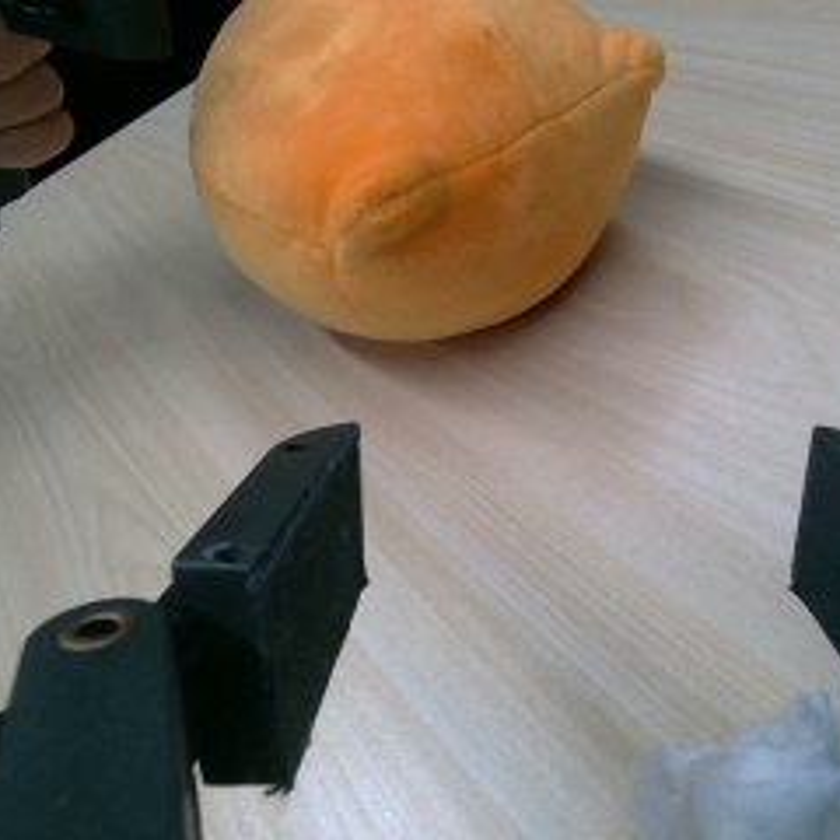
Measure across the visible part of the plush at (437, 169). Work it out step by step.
Real size ~ 12.4 cm
Edges: (194, 169), (631, 169)
Apparent size = 631 - 194 = 437 px
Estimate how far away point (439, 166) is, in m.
0.181
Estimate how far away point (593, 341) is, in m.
0.233
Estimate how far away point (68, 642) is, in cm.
6.4
